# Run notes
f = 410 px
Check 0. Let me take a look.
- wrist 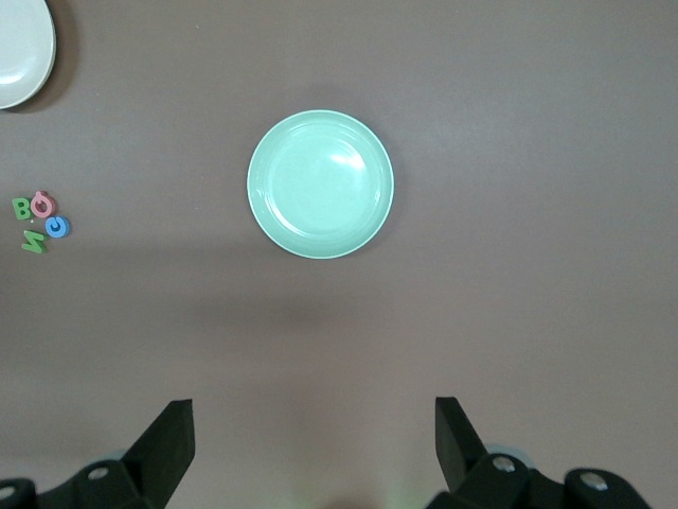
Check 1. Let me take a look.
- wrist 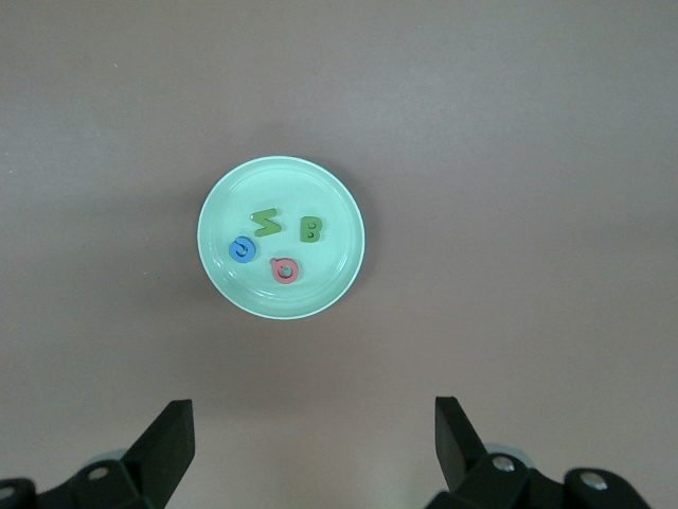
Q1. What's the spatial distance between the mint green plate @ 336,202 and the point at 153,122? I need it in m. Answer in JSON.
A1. {"result_m": 0.231}

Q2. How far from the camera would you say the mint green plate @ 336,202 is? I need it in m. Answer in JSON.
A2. {"result_m": 0.493}

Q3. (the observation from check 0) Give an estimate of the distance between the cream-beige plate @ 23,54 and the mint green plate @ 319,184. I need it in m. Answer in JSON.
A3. {"result_m": 0.443}

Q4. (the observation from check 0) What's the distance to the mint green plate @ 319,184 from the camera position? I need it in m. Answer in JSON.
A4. {"result_m": 0.572}

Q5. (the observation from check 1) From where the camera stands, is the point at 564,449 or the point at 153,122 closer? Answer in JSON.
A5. {"result": "point at 153,122"}

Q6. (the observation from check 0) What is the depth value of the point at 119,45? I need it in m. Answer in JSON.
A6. {"result_m": 0.558}

